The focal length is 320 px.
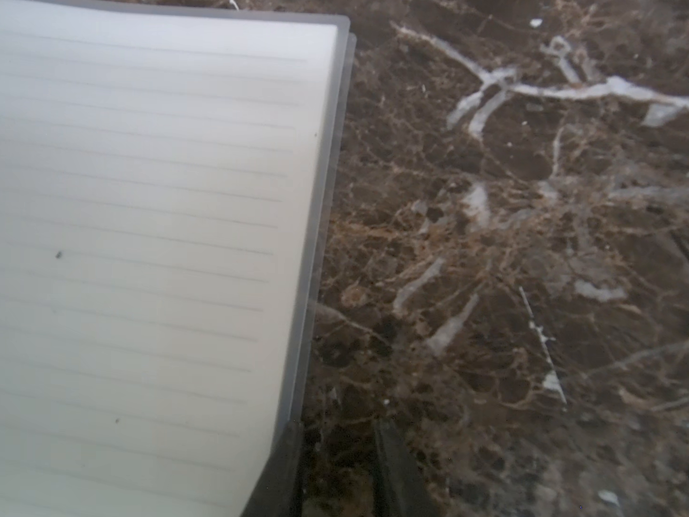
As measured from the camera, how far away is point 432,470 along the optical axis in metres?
0.10

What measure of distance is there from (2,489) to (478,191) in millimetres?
178

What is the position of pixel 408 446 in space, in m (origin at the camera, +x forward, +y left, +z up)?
(0.097, -0.019, -0.053)

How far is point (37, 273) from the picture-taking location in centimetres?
10.9

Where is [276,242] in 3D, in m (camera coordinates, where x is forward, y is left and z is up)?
(0.111, 0.024, 0.005)

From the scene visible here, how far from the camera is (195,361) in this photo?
4.05 inches

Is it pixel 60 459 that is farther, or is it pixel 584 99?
pixel 584 99

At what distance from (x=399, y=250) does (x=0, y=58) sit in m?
0.18

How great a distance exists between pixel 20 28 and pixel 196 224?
123 mm

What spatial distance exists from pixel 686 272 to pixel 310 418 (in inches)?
5.08

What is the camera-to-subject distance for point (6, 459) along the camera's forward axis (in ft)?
0.32

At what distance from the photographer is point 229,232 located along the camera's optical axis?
11.2 cm

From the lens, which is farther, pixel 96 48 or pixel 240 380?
pixel 96 48

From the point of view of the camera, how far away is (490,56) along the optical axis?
126mm

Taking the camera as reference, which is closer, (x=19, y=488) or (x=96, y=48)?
(x=19, y=488)

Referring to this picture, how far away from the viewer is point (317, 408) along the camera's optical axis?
0.328 ft

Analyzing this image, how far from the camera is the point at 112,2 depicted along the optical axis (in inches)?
5.36
